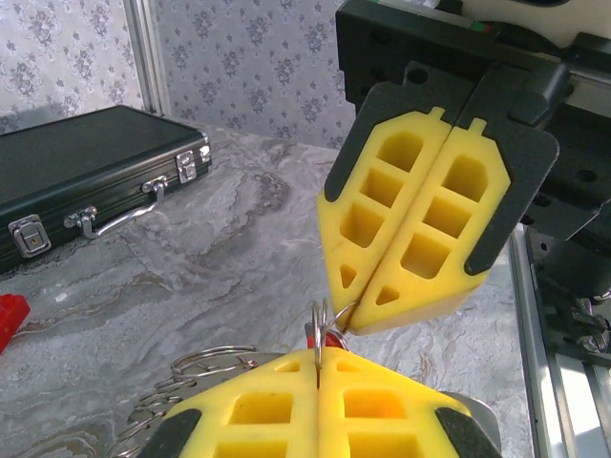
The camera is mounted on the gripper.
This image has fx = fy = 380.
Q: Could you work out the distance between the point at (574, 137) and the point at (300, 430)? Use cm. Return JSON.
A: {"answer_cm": 12.1}
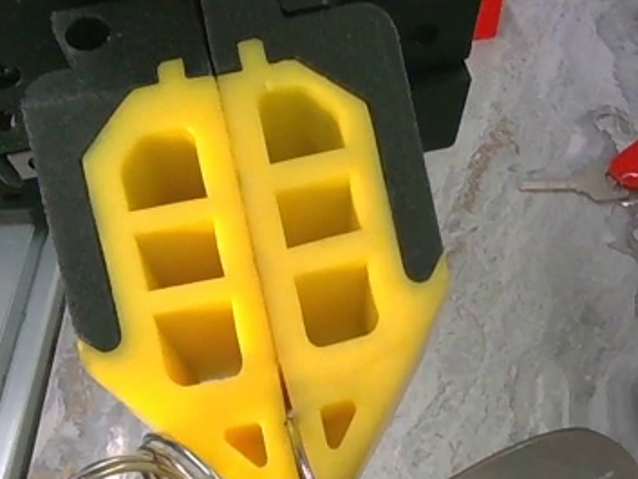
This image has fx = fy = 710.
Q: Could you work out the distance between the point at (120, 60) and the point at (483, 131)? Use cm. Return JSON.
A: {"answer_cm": 30.6}
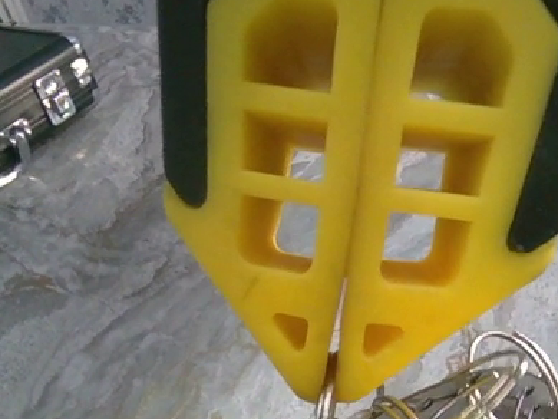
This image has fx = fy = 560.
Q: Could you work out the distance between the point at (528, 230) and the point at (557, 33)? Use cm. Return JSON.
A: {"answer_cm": 2.3}
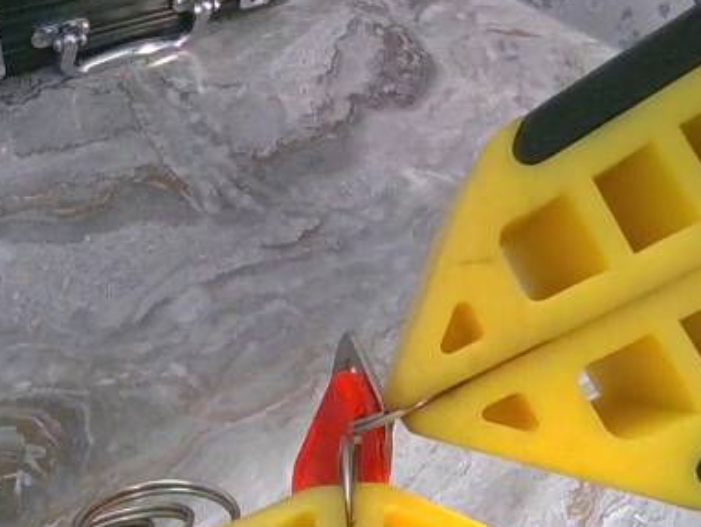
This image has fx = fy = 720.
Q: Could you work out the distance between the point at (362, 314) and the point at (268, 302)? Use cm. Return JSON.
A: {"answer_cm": 4.8}
